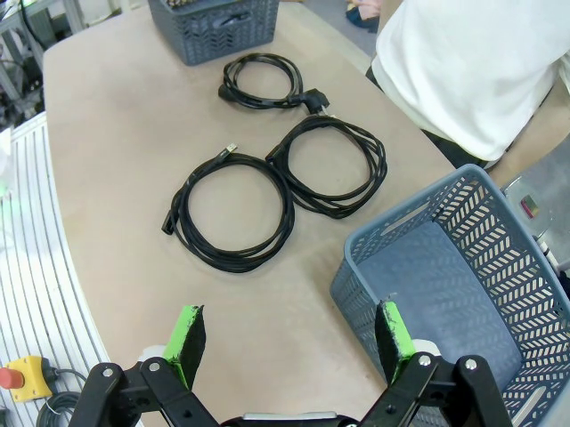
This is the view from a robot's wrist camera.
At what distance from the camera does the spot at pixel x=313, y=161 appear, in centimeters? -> Approx. 48.2 centimeters.
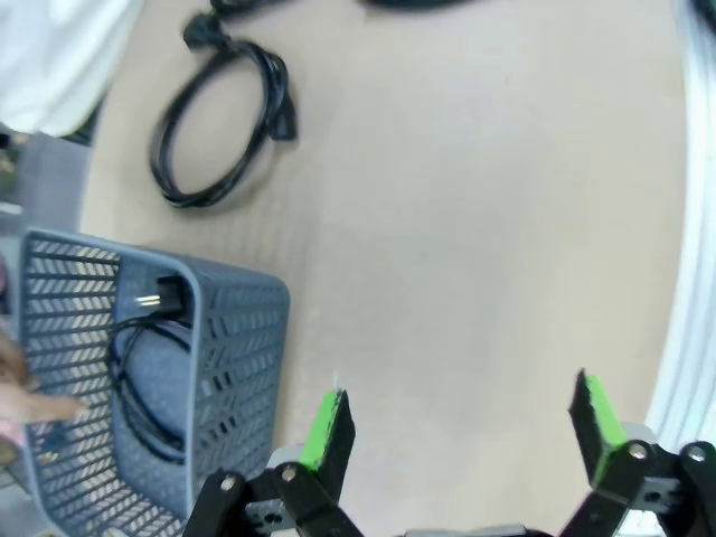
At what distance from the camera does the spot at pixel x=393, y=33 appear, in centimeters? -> Approx. 30.0 centimeters.
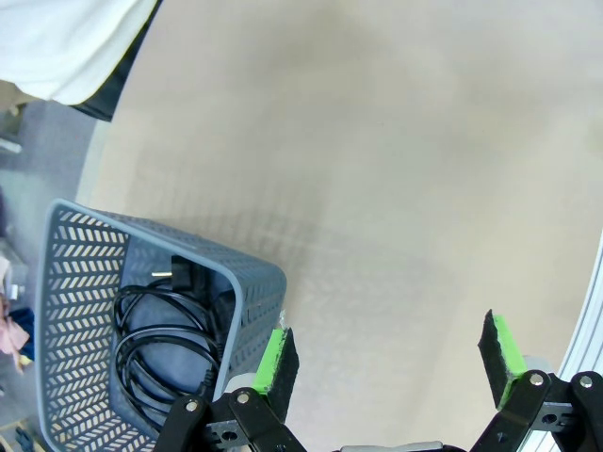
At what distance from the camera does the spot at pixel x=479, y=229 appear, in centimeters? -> Approx. 28.8 centimeters.
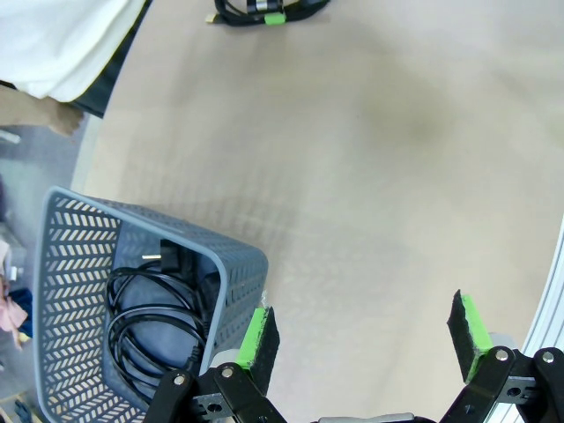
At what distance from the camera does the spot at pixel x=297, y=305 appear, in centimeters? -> Approx. 32.2 centimeters.
